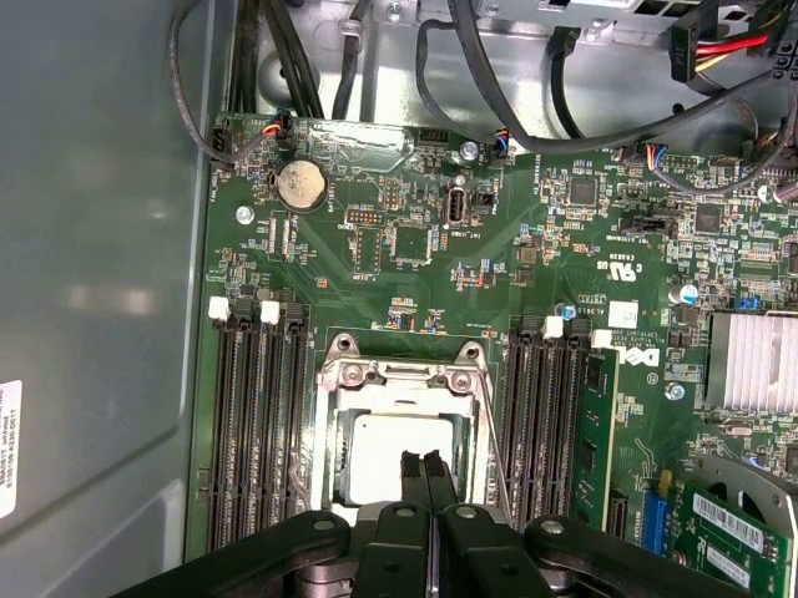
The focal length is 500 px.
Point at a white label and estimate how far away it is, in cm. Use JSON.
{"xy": [707, 510], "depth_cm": 18.7}
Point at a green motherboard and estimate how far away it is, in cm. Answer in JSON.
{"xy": [557, 262], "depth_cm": 22.0}
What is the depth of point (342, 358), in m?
0.213
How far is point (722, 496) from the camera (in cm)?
18.7
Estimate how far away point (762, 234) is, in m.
0.224
